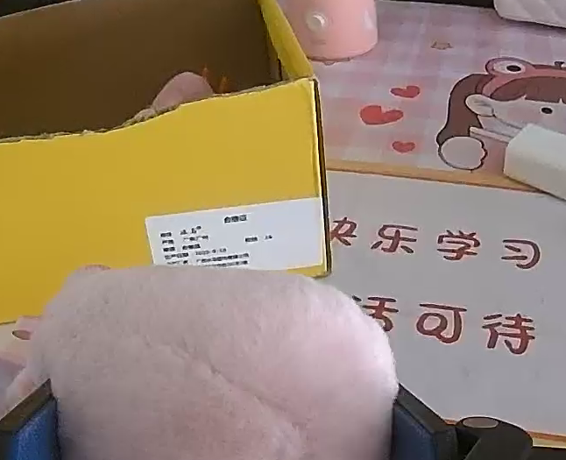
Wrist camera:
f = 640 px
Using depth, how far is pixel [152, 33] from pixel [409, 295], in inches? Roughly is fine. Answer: I'd say 11 inches.
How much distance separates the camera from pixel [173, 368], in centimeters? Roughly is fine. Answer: Looks like 11 centimeters.
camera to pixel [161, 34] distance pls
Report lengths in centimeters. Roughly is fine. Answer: 47 centimeters, roughly.
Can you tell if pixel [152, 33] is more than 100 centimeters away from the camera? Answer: no
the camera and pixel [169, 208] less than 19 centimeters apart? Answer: no
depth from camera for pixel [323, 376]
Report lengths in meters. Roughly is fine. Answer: That's 0.11 meters.
